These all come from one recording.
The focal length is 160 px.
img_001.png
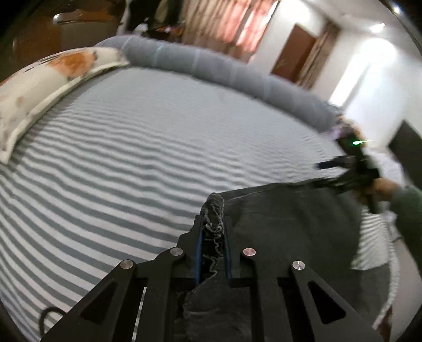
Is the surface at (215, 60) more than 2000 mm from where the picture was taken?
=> no
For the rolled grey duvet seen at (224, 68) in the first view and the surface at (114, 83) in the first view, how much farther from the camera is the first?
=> 273 mm
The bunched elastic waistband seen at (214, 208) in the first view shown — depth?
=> 126 mm
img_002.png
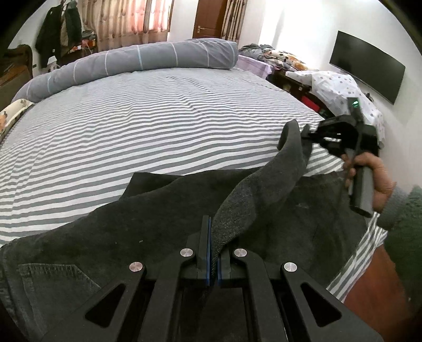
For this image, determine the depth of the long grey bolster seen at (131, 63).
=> 605 mm
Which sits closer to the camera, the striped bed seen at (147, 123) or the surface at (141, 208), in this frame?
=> the surface at (141, 208)
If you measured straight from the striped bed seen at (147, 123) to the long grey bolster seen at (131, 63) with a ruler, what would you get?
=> 624 mm
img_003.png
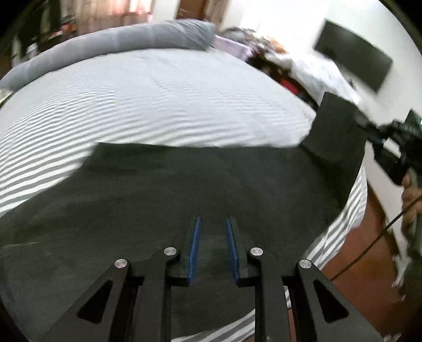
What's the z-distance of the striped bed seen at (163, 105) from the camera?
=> 295 mm
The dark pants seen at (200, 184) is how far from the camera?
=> 206 mm
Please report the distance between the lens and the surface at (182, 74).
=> 425 mm
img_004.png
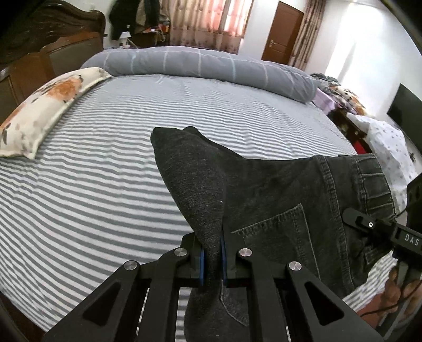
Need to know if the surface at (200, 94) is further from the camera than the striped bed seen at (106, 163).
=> yes
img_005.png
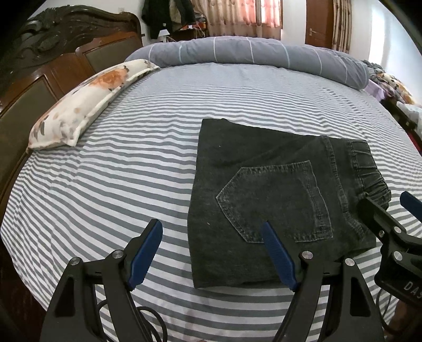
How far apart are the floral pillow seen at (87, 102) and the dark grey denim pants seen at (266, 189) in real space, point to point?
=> 478 mm
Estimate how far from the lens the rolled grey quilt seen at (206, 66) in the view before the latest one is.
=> 720 mm
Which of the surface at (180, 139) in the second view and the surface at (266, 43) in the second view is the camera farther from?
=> the surface at (266, 43) in the second view
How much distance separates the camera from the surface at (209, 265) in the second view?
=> 72 mm
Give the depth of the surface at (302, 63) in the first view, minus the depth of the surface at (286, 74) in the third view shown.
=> 1129 mm
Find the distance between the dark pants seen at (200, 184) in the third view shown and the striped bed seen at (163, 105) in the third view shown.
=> 197 mm
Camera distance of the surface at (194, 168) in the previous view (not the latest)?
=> 115 mm
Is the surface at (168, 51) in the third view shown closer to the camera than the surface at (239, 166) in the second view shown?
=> no
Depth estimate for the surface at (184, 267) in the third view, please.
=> 66 mm
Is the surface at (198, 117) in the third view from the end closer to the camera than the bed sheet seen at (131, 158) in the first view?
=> no
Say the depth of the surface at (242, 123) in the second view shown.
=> 375 mm
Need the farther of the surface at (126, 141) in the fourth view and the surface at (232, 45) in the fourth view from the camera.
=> the surface at (232, 45) in the fourth view
